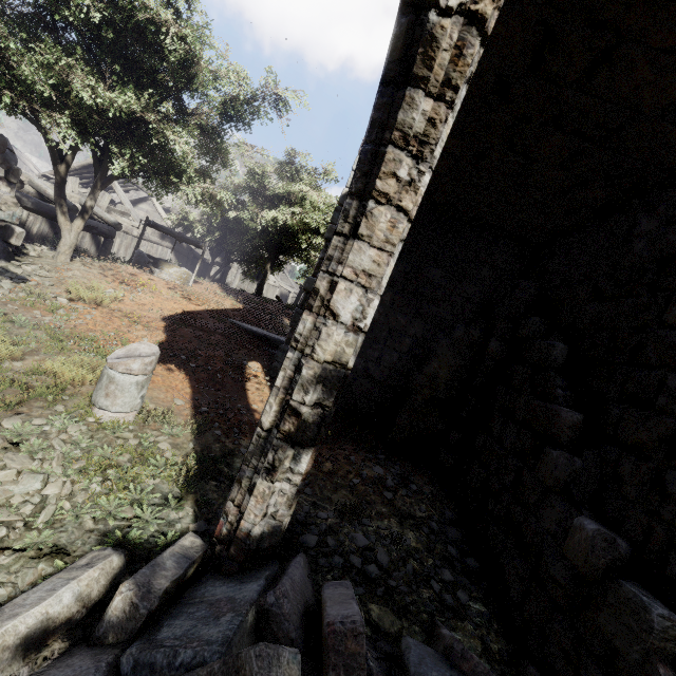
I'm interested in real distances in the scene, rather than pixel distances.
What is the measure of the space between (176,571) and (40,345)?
15.2 feet

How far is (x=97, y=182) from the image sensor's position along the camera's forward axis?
28.2 ft

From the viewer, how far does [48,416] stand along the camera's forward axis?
152 inches

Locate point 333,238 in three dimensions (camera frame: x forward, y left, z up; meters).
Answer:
(2.72, 0.04, 0.80)

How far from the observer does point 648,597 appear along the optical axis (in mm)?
2371

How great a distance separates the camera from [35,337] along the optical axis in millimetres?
5332

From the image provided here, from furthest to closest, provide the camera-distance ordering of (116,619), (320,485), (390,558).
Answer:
(320,485), (390,558), (116,619)

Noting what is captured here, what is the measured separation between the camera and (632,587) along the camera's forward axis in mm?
2453

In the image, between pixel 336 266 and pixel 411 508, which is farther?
pixel 411 508

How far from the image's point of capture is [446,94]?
7.00ft

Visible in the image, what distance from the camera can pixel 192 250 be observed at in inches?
1017

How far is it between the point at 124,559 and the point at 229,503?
2.80 feet

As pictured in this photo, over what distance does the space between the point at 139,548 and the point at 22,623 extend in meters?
0.89

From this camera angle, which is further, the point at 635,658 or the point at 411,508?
the point at 411,508

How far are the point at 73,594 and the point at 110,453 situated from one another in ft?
5.49

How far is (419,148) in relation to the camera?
2348 millimetres

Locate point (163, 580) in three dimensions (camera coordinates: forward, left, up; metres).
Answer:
(2.31, 1.19, -1.66)

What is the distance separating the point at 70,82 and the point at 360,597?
33.7 ft

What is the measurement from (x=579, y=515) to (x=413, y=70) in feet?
12.7

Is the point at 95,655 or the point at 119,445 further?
the point at 119,445

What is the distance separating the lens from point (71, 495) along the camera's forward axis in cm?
305

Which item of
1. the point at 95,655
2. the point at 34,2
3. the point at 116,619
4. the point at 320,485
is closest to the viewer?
the point at 95,655

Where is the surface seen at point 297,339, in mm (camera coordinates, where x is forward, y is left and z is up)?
(2760, 332, -13)
